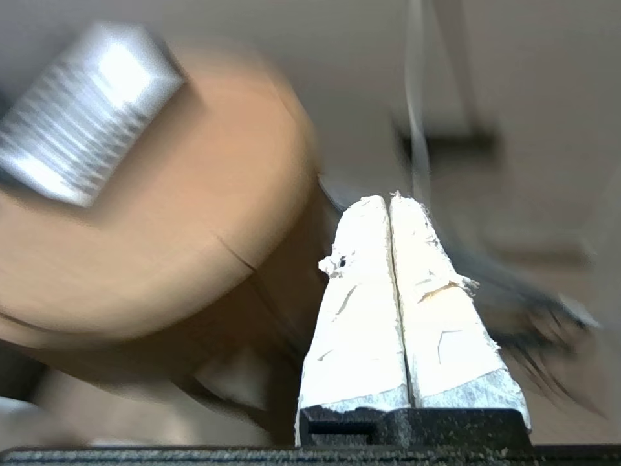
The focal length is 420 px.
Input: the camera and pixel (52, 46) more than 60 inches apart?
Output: no
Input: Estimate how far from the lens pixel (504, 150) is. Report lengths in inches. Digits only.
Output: 27.0
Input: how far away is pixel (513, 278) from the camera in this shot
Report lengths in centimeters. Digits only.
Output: 85.2
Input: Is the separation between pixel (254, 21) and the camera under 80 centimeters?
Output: yes
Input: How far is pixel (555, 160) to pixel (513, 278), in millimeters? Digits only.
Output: 283
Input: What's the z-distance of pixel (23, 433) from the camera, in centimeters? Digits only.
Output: 94.7
